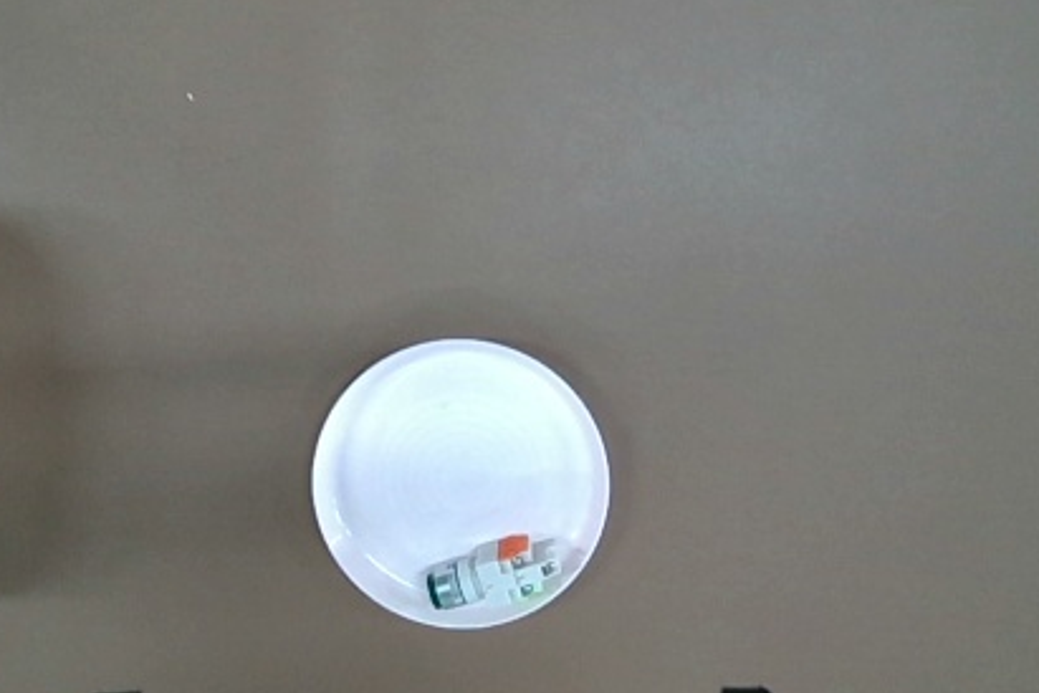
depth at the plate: 619 mm
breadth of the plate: 184 mm
